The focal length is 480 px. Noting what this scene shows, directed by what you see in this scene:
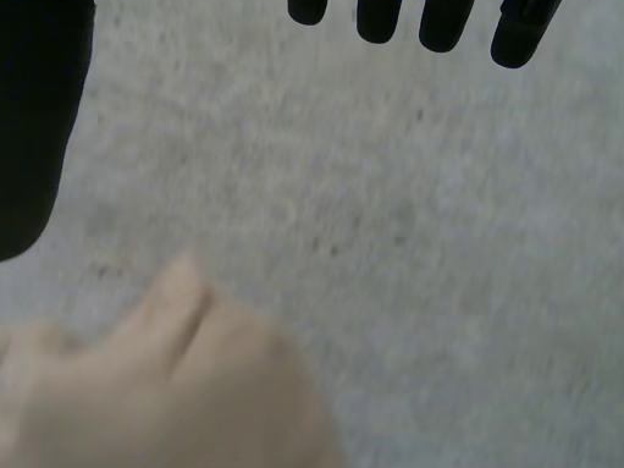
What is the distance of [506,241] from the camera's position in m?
0.56

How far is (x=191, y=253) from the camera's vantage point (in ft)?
1.71

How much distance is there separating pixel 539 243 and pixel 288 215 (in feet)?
0.95

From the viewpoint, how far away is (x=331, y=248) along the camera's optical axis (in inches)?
21.16

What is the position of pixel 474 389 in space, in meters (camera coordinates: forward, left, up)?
(0.563, -0.184, -0.176)

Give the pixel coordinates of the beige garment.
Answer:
(145, 413)

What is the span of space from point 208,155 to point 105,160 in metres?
0.11

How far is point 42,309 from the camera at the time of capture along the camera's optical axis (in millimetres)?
504

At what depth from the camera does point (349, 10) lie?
52.8 cm

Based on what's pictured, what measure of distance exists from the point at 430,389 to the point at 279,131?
13.22 inches

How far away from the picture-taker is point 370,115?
53.6cm

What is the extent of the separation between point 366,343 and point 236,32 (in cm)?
37.4

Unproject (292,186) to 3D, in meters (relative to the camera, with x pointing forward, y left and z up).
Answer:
(0.530, 0.022, 0.053)

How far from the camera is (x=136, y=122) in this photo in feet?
1.66

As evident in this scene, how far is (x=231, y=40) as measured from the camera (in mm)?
515
